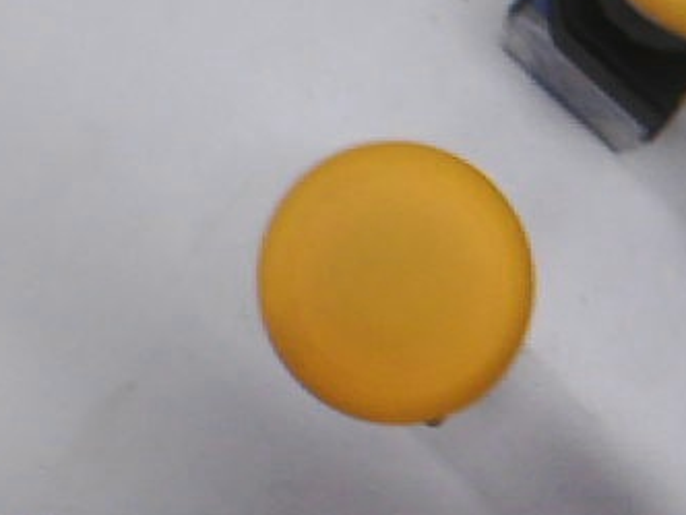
The span of the yellow button located at (x=395, y=257) from edge to edge is 3.7 cm.
The camera depth at the yellow button located at (x=395, y=257) is 13.7 cm.
